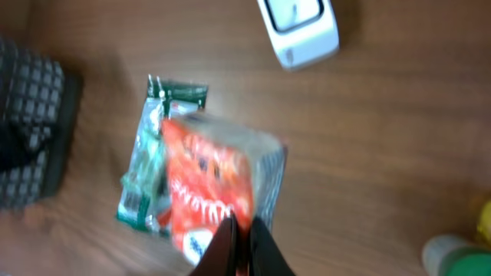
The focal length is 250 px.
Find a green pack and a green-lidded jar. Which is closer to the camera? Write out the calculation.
Green pack: at (176, 98), depth ≈ 48.2 cm
Green-lidded jar: at (454, 257), depth ≈ 23.5 cm
Comparison: 23.5 < 48.2
Answer: green-lidded jar
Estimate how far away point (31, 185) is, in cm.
55.4
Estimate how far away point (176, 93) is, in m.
0.488
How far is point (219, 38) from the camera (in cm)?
47.3
